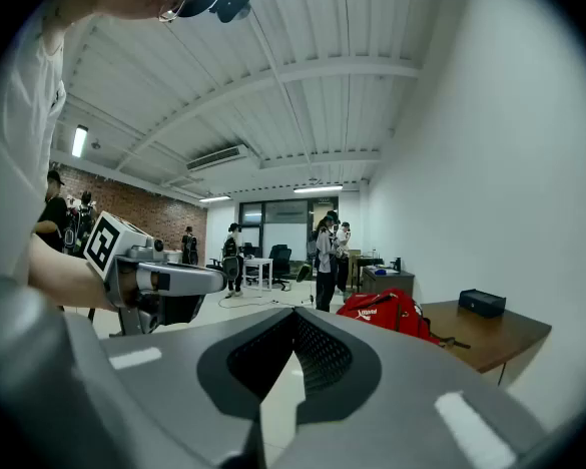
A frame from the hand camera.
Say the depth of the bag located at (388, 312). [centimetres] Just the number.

47.6

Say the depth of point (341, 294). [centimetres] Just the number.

288.5

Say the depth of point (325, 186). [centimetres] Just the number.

335.3

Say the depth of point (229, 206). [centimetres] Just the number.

475.6

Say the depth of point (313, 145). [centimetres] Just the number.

251.9

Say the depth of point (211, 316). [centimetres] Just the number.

198.2

